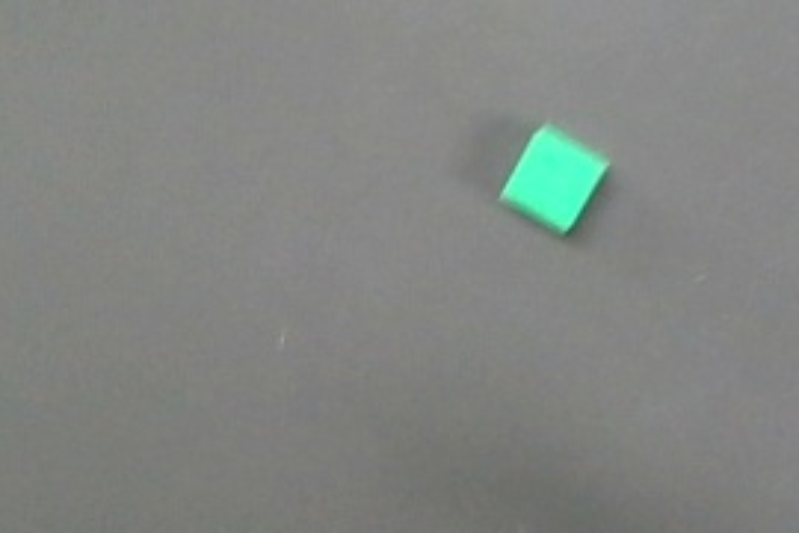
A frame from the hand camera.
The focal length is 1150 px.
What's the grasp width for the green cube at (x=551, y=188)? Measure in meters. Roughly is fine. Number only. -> 0.04
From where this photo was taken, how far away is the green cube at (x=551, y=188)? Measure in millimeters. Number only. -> 556
